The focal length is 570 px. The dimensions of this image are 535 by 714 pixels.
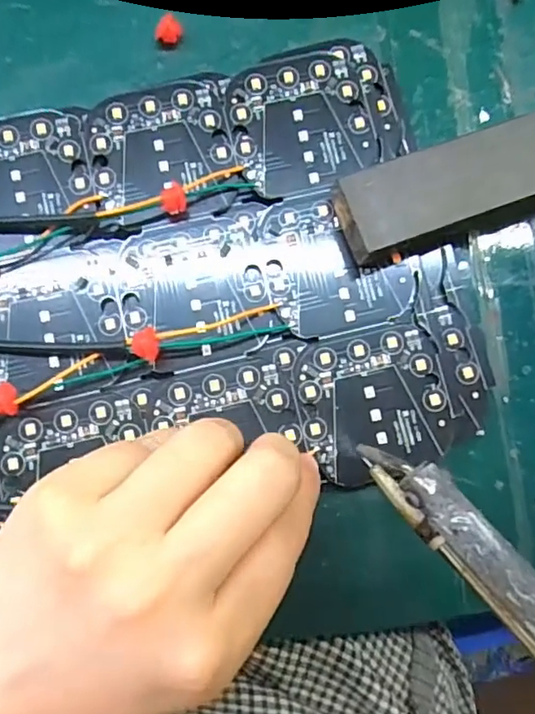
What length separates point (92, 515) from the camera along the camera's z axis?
141 mm

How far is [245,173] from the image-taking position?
0.714 ft

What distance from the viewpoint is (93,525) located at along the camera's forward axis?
0.459 feet

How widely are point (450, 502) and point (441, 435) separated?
0.05 meters

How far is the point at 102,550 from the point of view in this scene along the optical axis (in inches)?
5.39

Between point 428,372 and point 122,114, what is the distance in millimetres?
151

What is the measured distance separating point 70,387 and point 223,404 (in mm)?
55

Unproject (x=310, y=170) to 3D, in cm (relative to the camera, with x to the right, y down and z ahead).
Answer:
(1.7, -7.1, 21.8)

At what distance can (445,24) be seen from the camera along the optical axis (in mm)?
235

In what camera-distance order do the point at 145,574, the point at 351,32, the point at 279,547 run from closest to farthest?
the point at 145,574 < the point at 279,547 < the point at 351,32

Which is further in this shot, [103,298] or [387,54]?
[387,54]

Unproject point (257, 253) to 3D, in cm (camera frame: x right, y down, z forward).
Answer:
(-0.4, -3.9, 21.4)

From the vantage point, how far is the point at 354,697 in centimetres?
31.4

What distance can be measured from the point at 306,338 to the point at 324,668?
207 millimetres

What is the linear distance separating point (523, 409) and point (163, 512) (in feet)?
0.49

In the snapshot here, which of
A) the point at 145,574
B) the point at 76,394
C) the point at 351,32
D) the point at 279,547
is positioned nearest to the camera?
the point at 145,574

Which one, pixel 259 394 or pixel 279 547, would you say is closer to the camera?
pixel 279 547

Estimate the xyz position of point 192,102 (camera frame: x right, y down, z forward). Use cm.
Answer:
(-2.9, -9.7, 21.9)

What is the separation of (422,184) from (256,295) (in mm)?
70

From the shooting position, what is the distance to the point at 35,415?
20.5cm

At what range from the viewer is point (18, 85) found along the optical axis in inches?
9.14

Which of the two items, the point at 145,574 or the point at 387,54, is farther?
the point at 387,54

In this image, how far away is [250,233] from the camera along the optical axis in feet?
0.71
